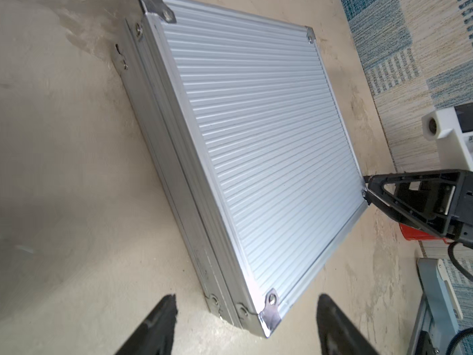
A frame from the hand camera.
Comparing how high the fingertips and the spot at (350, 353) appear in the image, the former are higher.
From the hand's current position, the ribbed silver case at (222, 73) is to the left.
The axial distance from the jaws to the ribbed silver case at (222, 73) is 0.109 m.
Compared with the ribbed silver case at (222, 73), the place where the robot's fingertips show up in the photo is lower.
